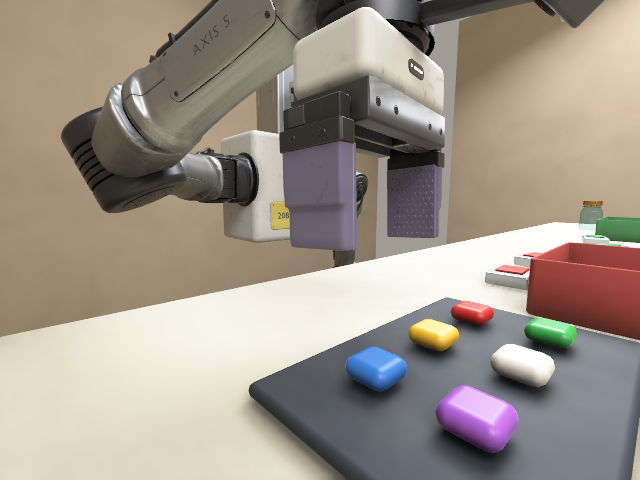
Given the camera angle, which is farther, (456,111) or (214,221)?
(456,111)

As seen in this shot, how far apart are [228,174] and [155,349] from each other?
0.556 metres

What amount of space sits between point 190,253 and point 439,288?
1986 mm

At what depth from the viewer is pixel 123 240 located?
1.831 meters

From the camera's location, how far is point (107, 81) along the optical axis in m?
1.706

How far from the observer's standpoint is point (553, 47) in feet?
7.082

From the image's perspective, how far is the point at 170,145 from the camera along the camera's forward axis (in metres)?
0.284

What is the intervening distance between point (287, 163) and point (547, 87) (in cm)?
276.1

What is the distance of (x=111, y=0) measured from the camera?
168.3 cm

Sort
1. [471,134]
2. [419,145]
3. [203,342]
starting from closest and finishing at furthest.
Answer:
1. [419,145]
2. [203,342]
3. [471,134]

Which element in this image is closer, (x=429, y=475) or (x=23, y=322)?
(x=429, y=475)

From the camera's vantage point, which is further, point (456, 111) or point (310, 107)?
point (456, 111)

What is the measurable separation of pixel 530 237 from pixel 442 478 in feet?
3.022

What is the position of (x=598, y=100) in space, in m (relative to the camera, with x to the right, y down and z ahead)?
(1.747, -0.875, 2.017)

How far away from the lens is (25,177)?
5.009ft

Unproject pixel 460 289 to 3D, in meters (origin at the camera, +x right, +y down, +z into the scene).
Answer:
(0.162, 0.057, 0.371)

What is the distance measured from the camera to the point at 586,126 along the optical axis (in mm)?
2070

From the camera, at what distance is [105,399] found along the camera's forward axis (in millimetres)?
167

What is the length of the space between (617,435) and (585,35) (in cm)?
282.0

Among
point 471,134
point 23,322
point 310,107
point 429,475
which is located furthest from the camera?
point 471,134

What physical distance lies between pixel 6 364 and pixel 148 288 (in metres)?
1.950

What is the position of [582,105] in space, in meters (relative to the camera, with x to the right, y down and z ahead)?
(1.694, -0.868, 2.076)

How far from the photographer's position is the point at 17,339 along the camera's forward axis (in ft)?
0.775
